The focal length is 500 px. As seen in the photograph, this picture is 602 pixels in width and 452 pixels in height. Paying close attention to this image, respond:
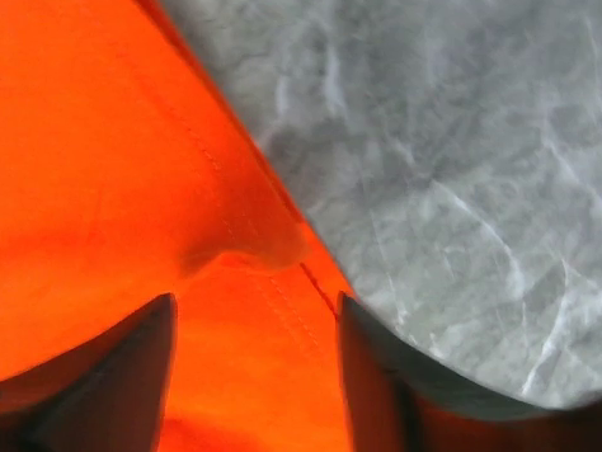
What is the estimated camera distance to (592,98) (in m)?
0.17

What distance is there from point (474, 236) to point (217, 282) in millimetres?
94

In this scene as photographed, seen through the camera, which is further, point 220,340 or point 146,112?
point 220,340

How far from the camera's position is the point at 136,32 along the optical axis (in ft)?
0.46

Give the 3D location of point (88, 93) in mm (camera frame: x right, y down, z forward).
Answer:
(-63, -39, 146)

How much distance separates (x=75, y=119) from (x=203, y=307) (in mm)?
78

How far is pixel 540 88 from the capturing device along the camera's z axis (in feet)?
0.53

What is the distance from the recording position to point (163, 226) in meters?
0.17

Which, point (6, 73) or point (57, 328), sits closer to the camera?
point (6, 73)

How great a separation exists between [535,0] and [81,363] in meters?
0.15

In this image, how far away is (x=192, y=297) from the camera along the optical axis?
18.1 centimetres

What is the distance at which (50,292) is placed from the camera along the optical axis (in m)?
0.17

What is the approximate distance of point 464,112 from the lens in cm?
16.3

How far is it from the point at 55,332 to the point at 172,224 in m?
0.07

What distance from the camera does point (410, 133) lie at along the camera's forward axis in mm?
164

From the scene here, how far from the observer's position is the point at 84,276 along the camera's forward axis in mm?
171

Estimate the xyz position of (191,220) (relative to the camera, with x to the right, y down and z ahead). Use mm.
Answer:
(-37, -2, 167)

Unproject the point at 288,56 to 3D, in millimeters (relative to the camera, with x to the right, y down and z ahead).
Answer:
(-4, -50, 149)

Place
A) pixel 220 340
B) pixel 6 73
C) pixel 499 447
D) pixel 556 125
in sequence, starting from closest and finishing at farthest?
pixel 499 447 < pixel 6 73 < pixel 556 125 < pixel 220 340

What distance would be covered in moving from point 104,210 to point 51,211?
0.02 m

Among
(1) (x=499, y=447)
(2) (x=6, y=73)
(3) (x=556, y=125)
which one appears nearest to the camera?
(1) (x=499, y=447)

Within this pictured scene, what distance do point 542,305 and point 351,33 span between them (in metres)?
0.13
